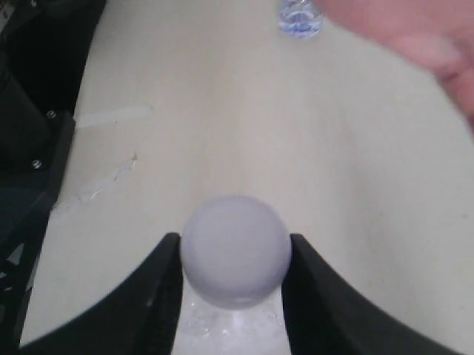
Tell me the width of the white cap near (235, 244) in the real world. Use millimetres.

32

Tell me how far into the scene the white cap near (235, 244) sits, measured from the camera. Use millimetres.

106

